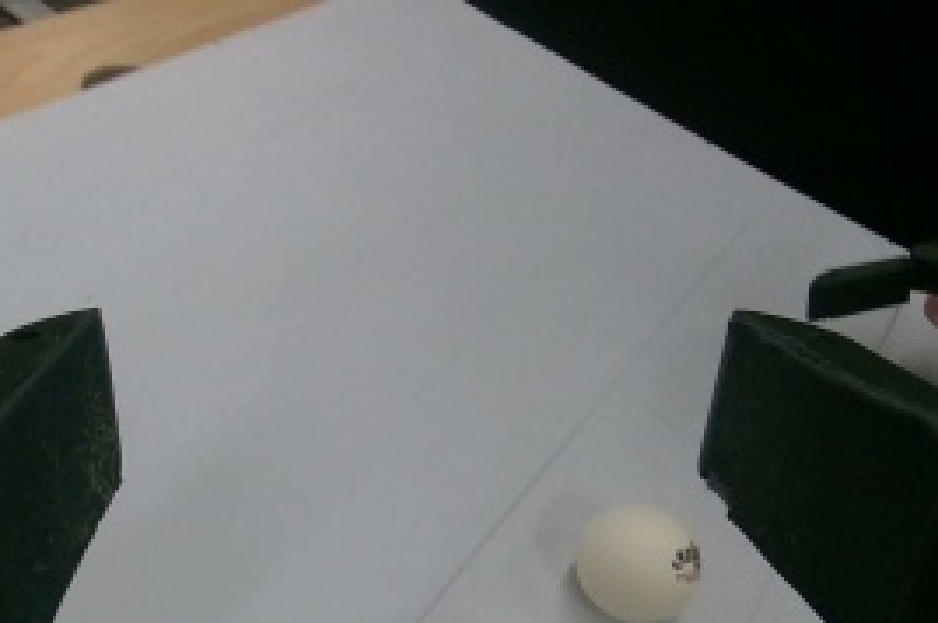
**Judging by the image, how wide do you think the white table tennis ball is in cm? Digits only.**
3.7

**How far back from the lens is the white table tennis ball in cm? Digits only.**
24.2

